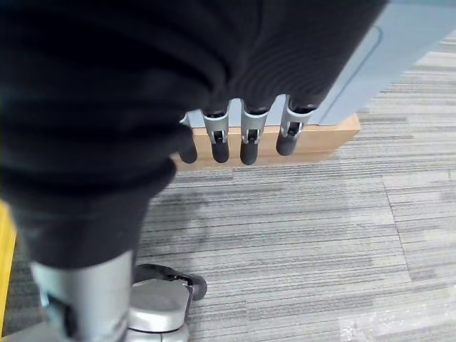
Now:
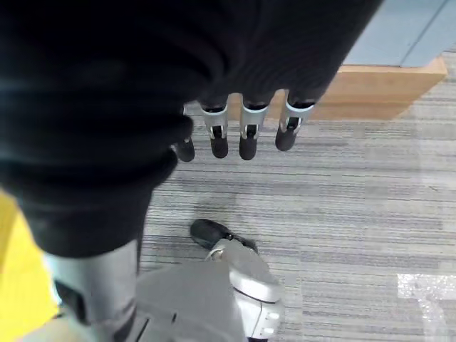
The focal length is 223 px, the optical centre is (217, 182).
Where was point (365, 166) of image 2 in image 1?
[301, 210]
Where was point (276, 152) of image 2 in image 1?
[216, 203]
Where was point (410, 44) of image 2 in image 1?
[326, 107]
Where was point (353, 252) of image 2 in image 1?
[297, 301]
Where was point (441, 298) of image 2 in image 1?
[378, 334]
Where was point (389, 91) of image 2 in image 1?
[313, 143]
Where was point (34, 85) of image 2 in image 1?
on the gripper
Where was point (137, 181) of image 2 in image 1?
on the gripper
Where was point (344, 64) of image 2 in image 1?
[270, 123]
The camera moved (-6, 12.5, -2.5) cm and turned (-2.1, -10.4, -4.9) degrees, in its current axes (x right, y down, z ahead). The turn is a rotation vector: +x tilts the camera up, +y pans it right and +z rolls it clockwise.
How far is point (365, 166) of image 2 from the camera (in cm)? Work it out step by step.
In image 1: (301, 210)
Lens distortion: small
Without the rotation = (301, 210) rotated by (2.1, 10.4, 4.9) degrees = (348, 213)
Disparity in y = 213 - 166 = 47 px
Pixels from centre = 213 - 182 = 31 px
Depth = (focal length · move down - pixels from centre · move ahead) / disparity = (223 · 12.5 - 31 · (-2.5)) / 47 = (2787.5 - (-77.5)) / 47 = 2865 / 47 = 61.0 cm
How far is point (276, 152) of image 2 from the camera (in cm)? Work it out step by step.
In image 1: (216, 203)
Lens distortion: small
Without the rotation = (216, 203) rotated by (2.1, 10.4, 4.9) degrees = (255, 197)
Disparity in y = 197 - 152 = 45 px
Pixels from centre = 197 - 182 = 15 px
Depth = (focal length · move down - pixels from centre · move ahead) / disparity = (223 · 12.5 - 15 · (-2.5)) / 45 = (2787.5 - (-37.5)) / 45 = 2825 / 45 = 62.8 cm
